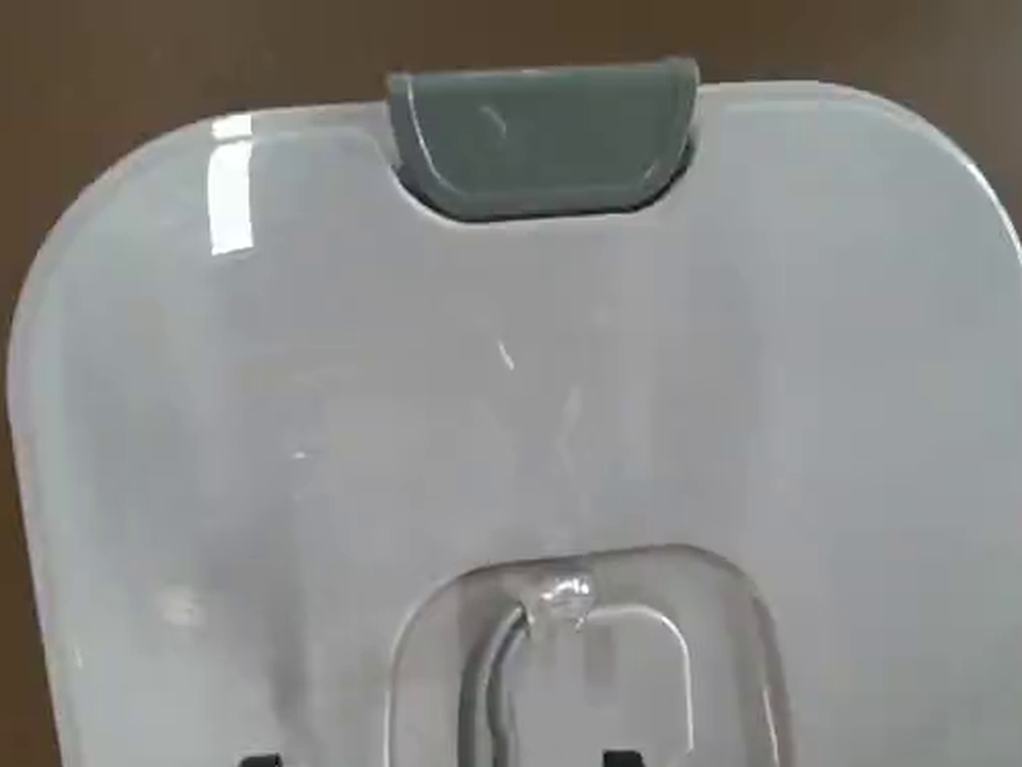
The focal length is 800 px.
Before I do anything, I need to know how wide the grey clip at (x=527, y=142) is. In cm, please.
about 2.9 cm
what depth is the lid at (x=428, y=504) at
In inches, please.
about 6.9 in
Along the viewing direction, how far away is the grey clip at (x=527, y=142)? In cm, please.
about 16.5 cm
